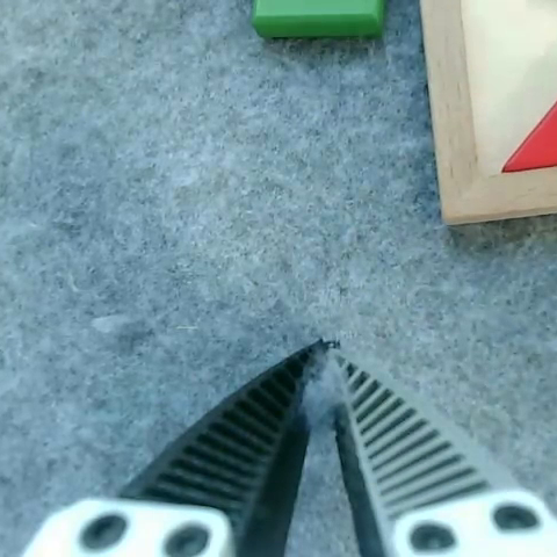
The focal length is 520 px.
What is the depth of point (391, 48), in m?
0.143
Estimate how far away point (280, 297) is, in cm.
14.2
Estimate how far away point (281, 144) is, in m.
0.146
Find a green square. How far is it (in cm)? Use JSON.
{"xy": [276, 17], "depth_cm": 14.1}
